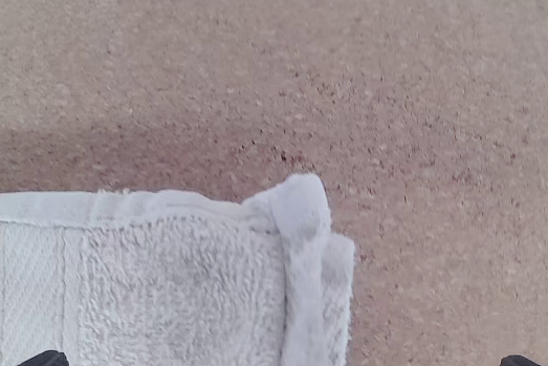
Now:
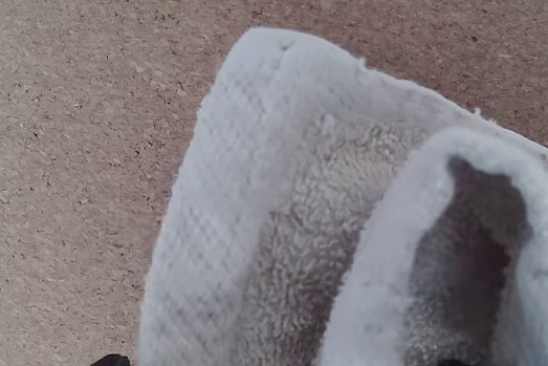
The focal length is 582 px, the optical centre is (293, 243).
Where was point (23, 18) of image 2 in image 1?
out of view
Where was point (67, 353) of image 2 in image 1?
out of view
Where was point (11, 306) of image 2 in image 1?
out of view
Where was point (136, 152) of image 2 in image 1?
out of view
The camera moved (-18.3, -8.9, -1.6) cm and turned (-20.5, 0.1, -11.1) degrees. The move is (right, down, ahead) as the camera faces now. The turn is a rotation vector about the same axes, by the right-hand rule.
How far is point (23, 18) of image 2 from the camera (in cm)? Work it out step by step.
In image 1: out of view, so can't triangulate
Estimated depth ≈ 11.2 cm
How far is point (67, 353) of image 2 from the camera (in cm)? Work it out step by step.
In image 1: out of view, so can't triangulate
Estimated depth ≈ 12.9 cm
